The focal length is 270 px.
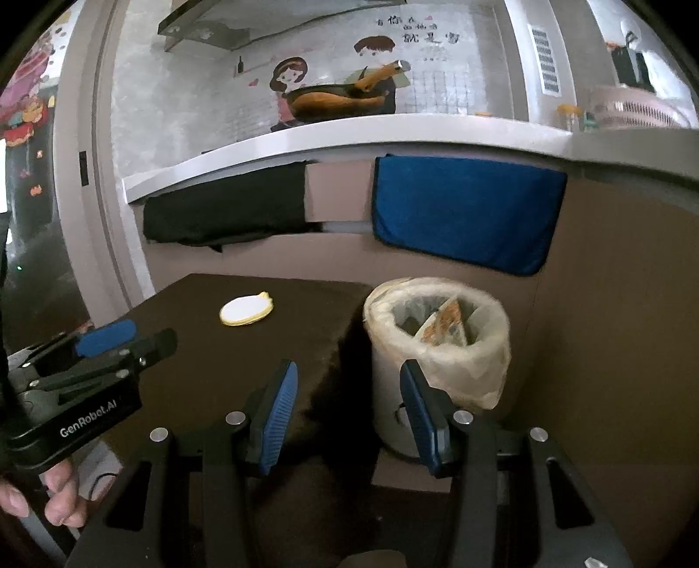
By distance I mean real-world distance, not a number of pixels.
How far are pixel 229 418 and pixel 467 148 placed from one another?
51.9 centimetres

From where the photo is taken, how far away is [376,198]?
0.487m

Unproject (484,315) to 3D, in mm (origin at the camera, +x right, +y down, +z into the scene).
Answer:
(230, 32, 410)

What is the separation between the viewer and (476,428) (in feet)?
0.220

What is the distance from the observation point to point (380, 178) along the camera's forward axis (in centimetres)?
46.9

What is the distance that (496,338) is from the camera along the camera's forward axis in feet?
1.104

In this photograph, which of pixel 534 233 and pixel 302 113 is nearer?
pixel 534 233

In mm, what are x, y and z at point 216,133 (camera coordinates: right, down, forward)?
(-680, -847, 1089)

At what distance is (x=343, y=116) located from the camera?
2.033ft

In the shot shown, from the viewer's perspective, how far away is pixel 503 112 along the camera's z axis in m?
0.703

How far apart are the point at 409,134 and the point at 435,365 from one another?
0.376 m

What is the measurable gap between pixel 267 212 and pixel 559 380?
729 millimetres

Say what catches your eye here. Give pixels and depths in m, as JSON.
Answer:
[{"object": "orange wrapper", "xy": [445, 325], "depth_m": 0.470}, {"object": "lined trash bin", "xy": [437, 349], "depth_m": 0.330}]

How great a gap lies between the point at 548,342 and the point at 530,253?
0.699ft

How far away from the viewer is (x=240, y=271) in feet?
2.298

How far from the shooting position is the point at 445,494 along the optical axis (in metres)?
0.382

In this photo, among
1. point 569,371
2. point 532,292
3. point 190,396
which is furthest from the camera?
point 532,292

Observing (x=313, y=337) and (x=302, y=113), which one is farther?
(x=302, y=113)
